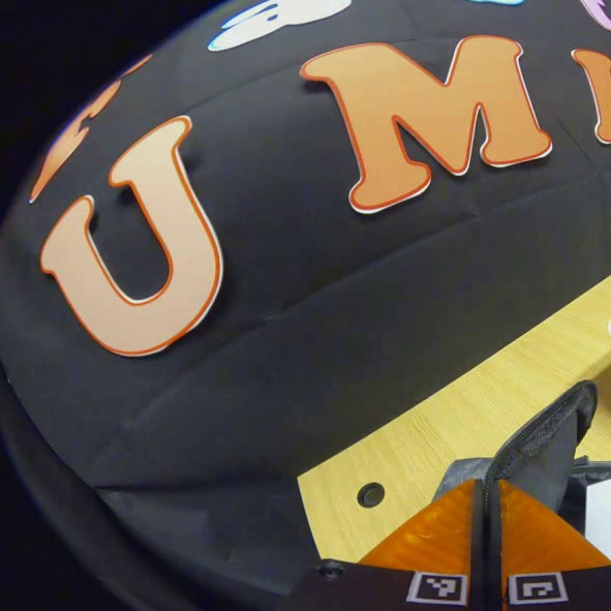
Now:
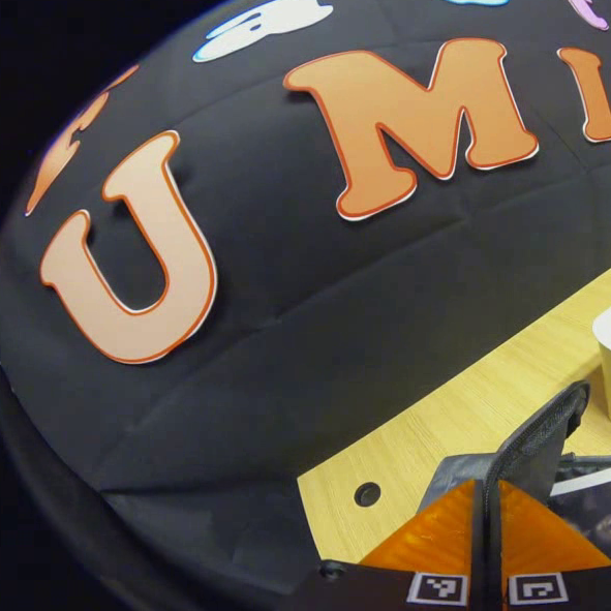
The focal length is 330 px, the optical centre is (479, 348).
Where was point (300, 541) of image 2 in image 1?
[299, 540]
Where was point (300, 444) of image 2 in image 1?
[302, 442]
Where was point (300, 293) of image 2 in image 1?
[308, 286]
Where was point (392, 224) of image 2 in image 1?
[404, 219]
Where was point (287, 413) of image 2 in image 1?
[290, 410]
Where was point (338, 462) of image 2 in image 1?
[340, 462]
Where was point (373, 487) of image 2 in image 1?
[377, 487]
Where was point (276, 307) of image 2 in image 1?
[283, 300]
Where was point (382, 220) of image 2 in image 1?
[394, 214]
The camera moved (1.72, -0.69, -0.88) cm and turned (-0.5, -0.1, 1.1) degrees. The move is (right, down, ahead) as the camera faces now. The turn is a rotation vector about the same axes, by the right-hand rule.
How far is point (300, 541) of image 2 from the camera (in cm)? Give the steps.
Same point in image 1: (299, 540)
Lens distortion: too large to triangulate
Depth ~ 54.3 cm
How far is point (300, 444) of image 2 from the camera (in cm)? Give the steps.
Same point in image 1: (302, 442)
Lens distortion: too large to triangulate
Depth ~ 54.7 cm
